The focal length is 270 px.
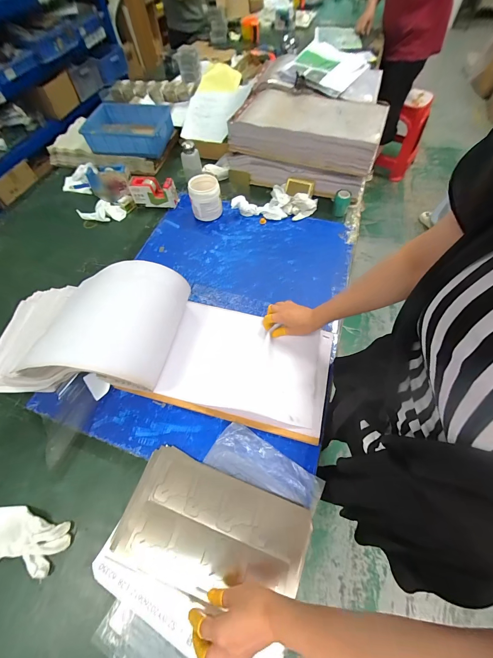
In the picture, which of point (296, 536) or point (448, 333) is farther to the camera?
point (296, 536)

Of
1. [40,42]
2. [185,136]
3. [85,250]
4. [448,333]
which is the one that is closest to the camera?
[448,333]

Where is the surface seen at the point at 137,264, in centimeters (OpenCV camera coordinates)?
(-23.6, -13.9, 57.9)

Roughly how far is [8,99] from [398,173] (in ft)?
8.68

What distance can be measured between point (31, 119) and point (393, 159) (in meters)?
2.49

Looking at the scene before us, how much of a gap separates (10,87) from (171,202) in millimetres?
1500

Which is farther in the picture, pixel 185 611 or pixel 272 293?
pixel 272 293

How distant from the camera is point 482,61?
1.29 m

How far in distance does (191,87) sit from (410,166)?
6.462ft

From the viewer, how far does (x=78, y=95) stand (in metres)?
1.79

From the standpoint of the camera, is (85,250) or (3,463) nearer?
(3,463)

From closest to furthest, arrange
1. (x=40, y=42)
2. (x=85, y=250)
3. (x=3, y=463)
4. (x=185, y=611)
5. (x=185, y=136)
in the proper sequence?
(x=185, y=611) < (x=3, y=463) < (x=85, y=250) < (x=185, y=136) < (x=40, y=42)

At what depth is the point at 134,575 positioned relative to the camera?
44.7cm

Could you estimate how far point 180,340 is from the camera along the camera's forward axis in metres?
0.65

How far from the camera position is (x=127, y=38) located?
187.9 centimetres

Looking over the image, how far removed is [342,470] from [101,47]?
266.2 cm

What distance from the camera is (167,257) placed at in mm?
797

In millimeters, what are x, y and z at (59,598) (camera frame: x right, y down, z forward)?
(-306, 441, 436)

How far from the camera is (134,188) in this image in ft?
2.78

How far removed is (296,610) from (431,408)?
0.29 metres

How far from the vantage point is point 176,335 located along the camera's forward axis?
0.64 metres

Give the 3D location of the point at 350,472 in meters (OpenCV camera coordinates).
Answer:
(0.161, 0.223, 0.415)

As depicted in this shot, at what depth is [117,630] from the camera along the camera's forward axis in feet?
1.37
